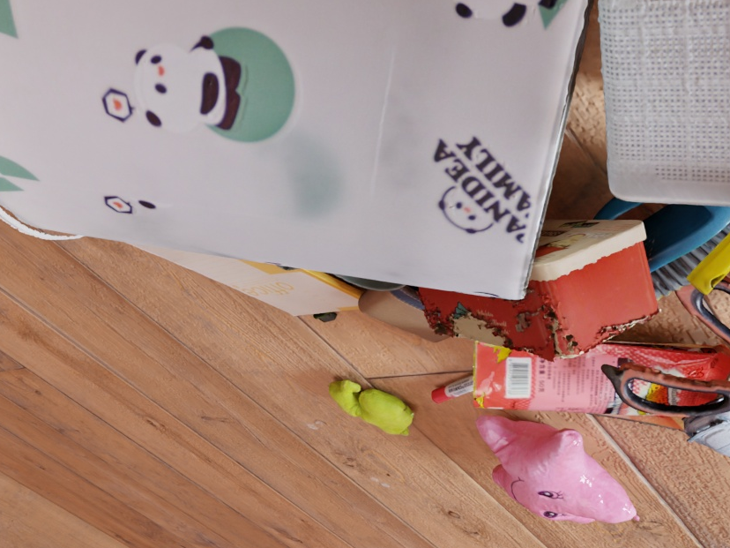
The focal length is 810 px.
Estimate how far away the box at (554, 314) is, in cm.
53.6
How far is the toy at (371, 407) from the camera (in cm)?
93.3
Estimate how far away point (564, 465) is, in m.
0.80
